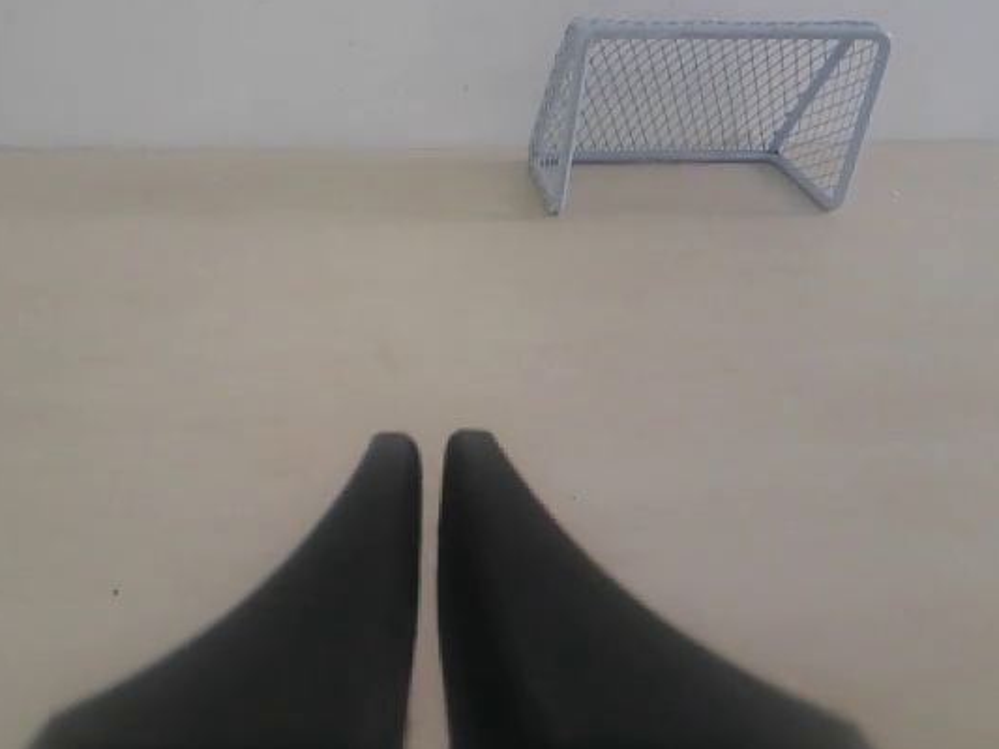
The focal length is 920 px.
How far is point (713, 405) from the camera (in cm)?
44.3
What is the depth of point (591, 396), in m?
0.443
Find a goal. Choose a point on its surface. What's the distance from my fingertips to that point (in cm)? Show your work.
Where the fingertips would meet: pixel (447, 542), depth ≈ 12.0 cm
Goal: pixel (690, 90), depth ≈ 68.1 cm
Forward = object depth - fingertip depth = 68.1 - 12.0 = 56.1 cm
Right of the fingertips ≈ 18.6 cm
Down from the fingertips ≈ -18.4 cm
Total distance = √(forward² + right² + down²) = √(56.1² + 18.6² + (-18.4)²) = 61.9 cm
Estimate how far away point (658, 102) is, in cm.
68.2
